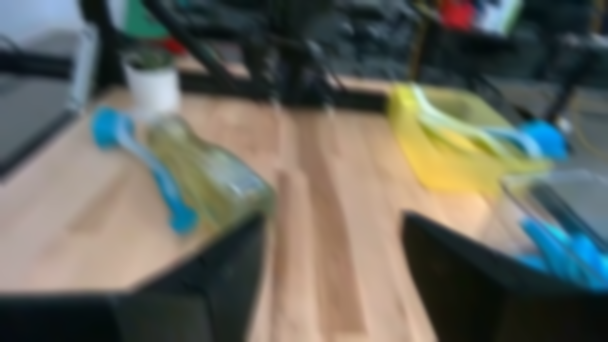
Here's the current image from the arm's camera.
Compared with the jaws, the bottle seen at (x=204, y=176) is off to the left.
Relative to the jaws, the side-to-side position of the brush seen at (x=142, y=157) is 9.0 inches left.
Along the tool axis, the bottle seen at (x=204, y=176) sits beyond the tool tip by 7.9 inches.
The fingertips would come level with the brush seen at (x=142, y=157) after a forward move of 11.1 inches.
